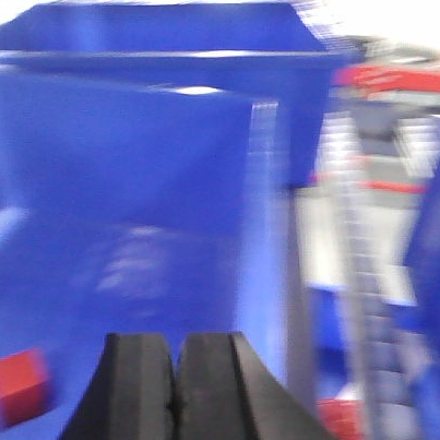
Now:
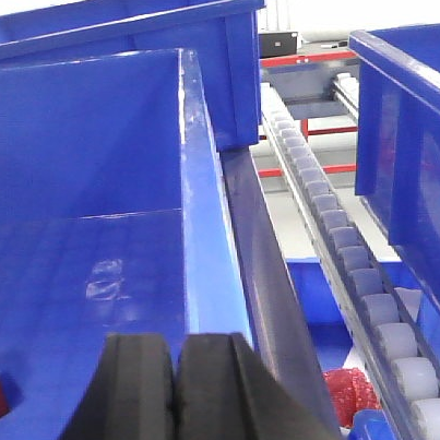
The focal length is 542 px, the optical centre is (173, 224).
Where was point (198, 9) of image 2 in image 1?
[283, 57]
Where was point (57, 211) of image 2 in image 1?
[114, 218]
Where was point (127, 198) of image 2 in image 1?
[180, 220]
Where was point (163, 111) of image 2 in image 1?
[231, 152]
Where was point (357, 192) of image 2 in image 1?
[396, 260]
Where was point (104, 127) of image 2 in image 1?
[173, 154]
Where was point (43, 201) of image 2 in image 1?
[103, 206]
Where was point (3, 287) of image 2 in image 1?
[56, 285]
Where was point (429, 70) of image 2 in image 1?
out of view
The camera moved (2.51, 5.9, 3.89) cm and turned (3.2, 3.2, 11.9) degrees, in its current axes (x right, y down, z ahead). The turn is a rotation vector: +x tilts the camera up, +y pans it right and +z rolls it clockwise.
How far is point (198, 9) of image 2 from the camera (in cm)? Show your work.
Same point in image 1: (283, 57)
Lens distortion: small
With the camera's turn undone = (283, 57) rotated by (-3.2, -3.2, -11.9) degrees = (218, 75)
Parallax in y = 75 - 9 = 66 px
Pixels from centre = 75 - 224 = -149 px
Depth = (focal length * move down - pixels from centre * move ahead) / parallax = (542 * 5.9 - (-149) * 3.89) / 66 = (3197.8 - (-579.61)) / 66 = 3777.41 / 66 = 57.2 cm
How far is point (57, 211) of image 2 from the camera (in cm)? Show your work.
Same point in image 1: (114, 218)
Lens distortion: small
With the camera's turn undone = (114, 218) rotated by (-3.2, -3.2, -11.9) degrees = (86, 264)
Parallax in y = 264 - 211 = 53 px
Pixels from centre = 264 - 224 = 40 px
Depth = (focal length * move down - pixels from centre * move ahead) / parallax = (542 * 5.9 - 40 * 3.89) / 53 = (3197.8 - 155.6) / 53 = 3042.2 / 53 = 57.4 cm
